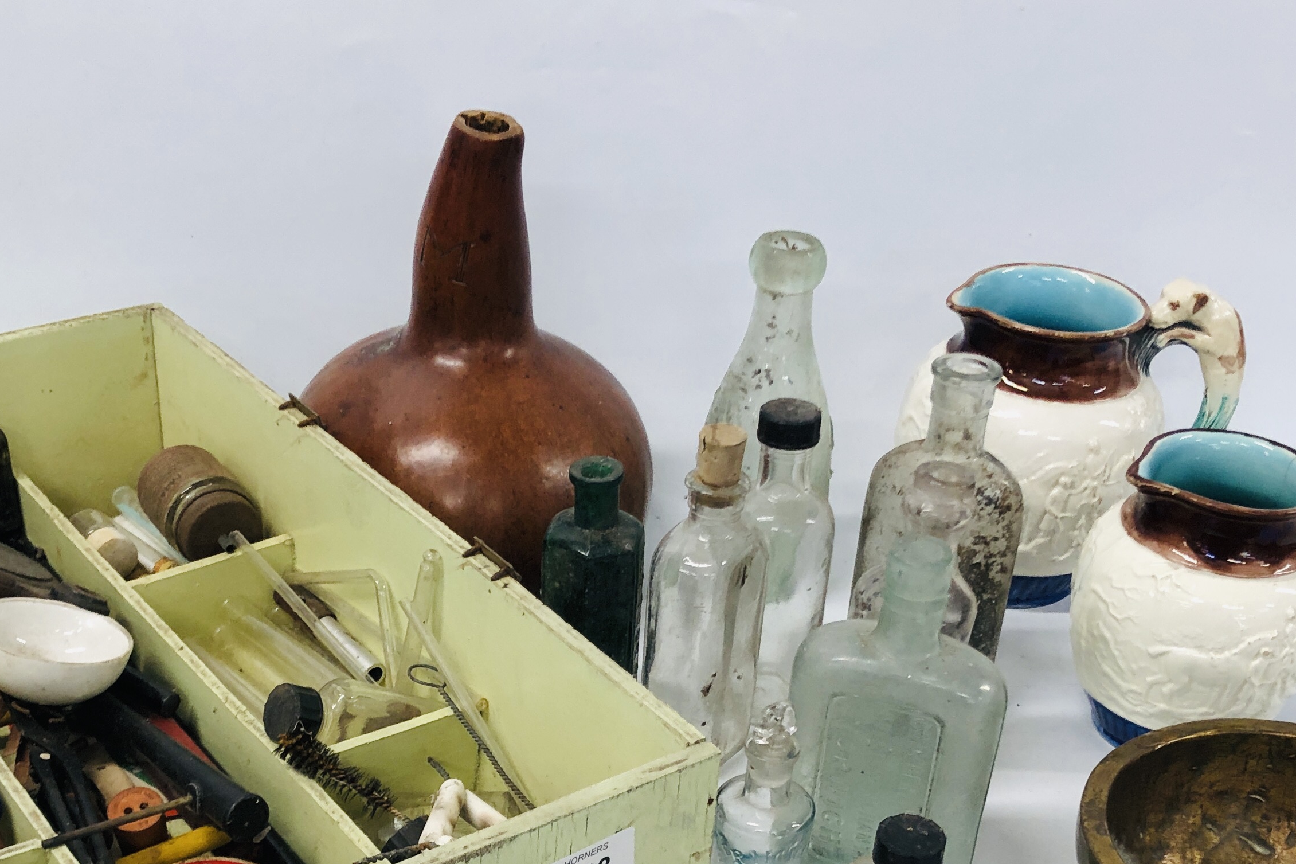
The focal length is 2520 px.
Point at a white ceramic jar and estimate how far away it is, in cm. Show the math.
Location: (1076, 393)
Endpoints: (1016, 605), (1127, 286)
Apparent span = sqrt((1127 - 1016)^2 + (605 - 286)^2) = 338 px
Real span: about 12.1 cm
Depth = focal length * real span / apparent span = 2520 * 12.1 / 338 = 90.2 cm
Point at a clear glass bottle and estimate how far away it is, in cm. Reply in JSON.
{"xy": [896, 718], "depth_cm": 78.6}
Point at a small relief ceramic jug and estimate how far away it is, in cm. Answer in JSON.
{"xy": [1222, 578], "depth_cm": 82.1}
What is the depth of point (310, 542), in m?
0.898
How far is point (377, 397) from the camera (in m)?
0.900
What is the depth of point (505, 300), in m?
0.892
